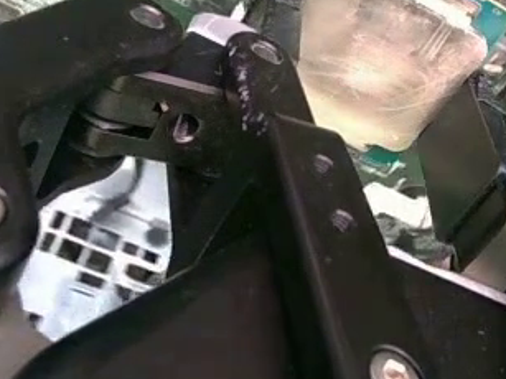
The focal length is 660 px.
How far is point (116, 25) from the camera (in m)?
0.098
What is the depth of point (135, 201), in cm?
30.5
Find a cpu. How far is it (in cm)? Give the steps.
Pixel: (391, 55)
Edges: (301, 0), (451, 90)
Apparent size = √((451 - 301)² + (90 - 0)²) = 175 px
True size ≈ 4.0 cm
Depth = focal length × true size / apparent size = 660 × 4.0 / 175 = 15.1 cm
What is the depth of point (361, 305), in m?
0.068
